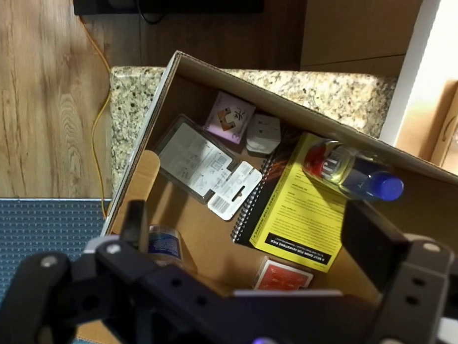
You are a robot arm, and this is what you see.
What gripper opening do I need for the bottle at pixel [345, 168], in cm?
=> Around 5.9 centimetres.
how wide would u say the blue cap is
Give it in cm.
=> Around 3.4 centimetres.
I want to know how far the black notebook at pixel [272, 167] is from the plastic package at pixel [198, 163]. Give it in cm.
=> Around 13.0 centimetres.
Which lies at a shorter distance from the camera: the yellow book or the blue cap?
=> The blue cap.
